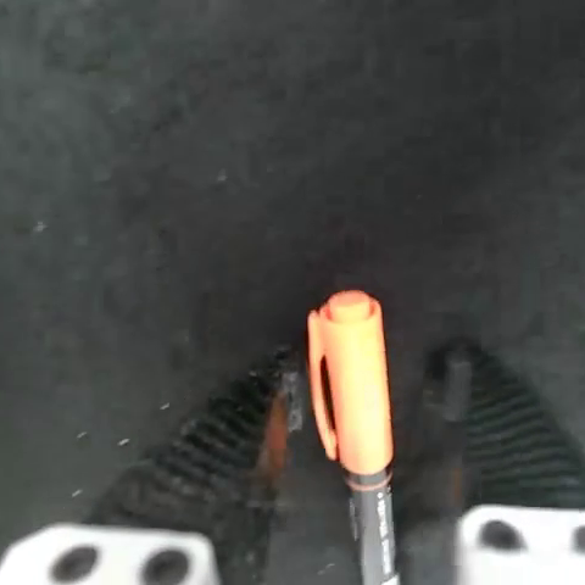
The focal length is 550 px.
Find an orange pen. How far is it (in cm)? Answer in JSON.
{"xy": [346, 328], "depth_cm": 10.9}
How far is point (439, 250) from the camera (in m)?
0.11
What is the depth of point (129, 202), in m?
0.11
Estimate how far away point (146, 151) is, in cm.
10.3
